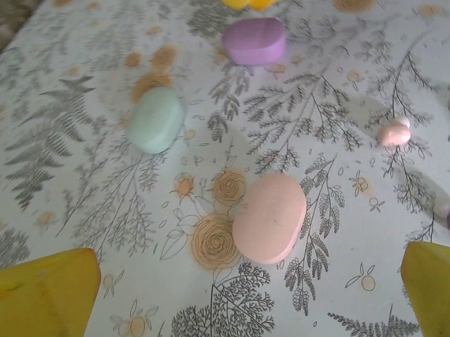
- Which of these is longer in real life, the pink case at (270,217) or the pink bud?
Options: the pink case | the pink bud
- the pink case
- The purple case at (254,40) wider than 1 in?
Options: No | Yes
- Yes
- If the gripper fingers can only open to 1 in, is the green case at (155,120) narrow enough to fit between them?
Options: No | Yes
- No
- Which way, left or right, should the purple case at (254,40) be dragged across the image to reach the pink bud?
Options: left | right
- right
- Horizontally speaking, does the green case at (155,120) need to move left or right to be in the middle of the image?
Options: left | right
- right
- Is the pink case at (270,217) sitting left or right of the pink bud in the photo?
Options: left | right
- left
